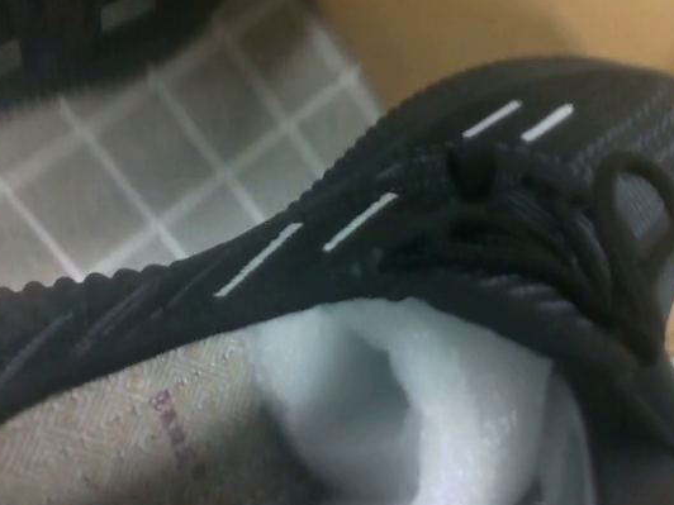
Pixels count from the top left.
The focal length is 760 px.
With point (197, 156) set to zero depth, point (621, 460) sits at -258 millimetres.
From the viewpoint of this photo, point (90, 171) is 326 millimetres away.
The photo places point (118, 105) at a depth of 333 millimetres.
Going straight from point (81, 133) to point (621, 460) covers 287 millimetres.
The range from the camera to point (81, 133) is 326 millimetres.
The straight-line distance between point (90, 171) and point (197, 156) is 47 millimetres.
